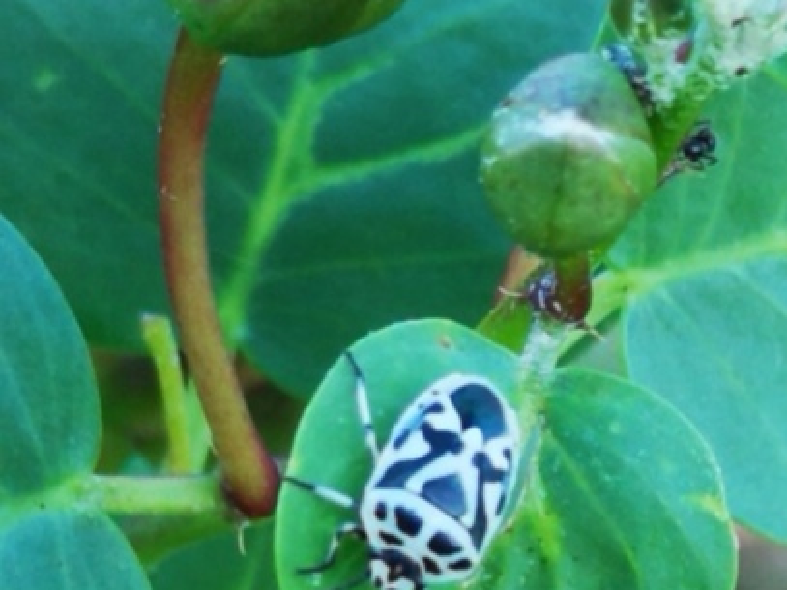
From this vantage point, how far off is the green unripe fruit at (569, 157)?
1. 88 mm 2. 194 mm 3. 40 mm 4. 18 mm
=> 1. 88 mm
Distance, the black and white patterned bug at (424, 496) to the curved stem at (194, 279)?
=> 14 mm.
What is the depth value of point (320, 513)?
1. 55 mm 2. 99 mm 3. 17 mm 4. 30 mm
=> 2. 99 mm
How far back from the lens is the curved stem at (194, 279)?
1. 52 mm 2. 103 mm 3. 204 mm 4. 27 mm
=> 2. 103 mm
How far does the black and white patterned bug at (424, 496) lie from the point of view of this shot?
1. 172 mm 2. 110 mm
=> 2. 110 mm
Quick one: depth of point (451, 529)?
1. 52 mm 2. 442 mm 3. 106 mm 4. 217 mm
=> 3. 106 mm
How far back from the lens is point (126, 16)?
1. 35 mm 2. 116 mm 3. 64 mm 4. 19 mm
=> 2. 116 mm
